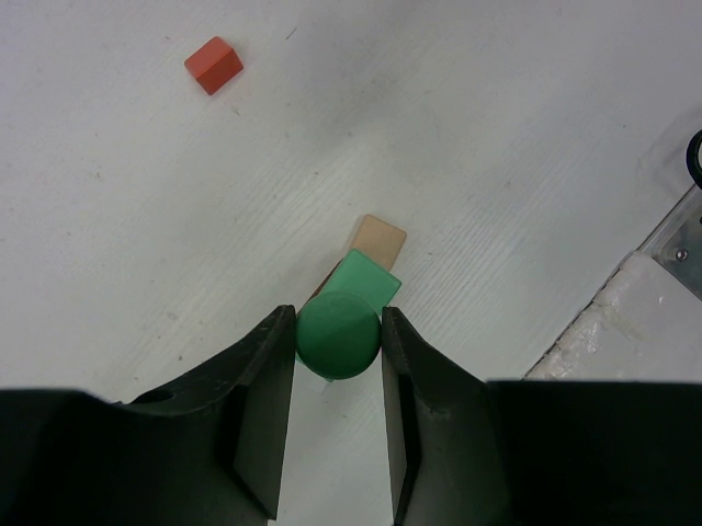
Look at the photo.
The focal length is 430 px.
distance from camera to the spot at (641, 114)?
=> Maybe 29.9 cm.
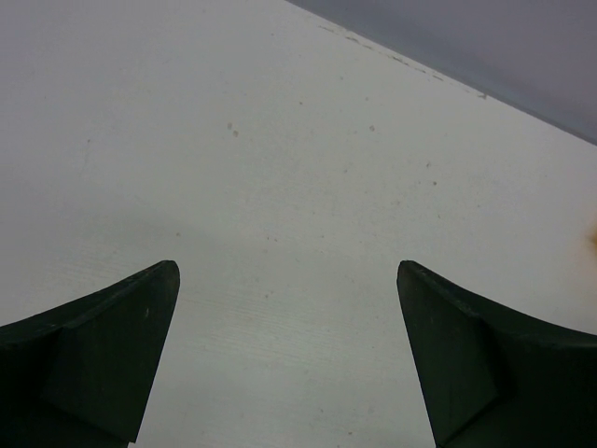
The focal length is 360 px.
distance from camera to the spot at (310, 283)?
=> Maybe 37.1 cm.
